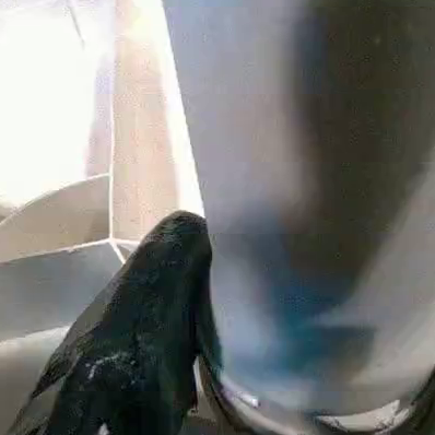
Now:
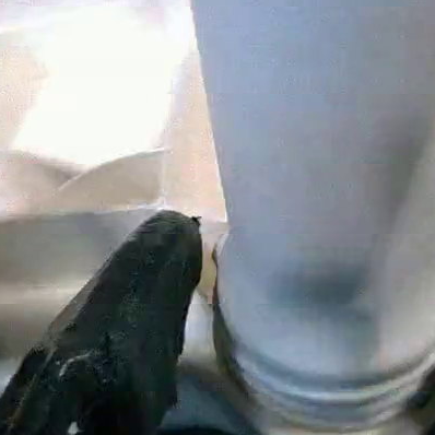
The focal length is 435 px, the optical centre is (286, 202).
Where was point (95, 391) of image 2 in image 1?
on the gripper
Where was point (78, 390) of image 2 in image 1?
on the gripper
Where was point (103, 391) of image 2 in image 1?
on the gripper
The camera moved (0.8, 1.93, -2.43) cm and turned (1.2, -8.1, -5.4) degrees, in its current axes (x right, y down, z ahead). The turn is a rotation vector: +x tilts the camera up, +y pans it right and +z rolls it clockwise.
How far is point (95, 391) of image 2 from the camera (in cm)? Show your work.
Same point in image 1: it moves with the camera, so can't triangulate
Depth ≈ 5.8 cm
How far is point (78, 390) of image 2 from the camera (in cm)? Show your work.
Same point in image 1: it moves with the camera, so can't triangulate
Depth ≈ 5.6 cm
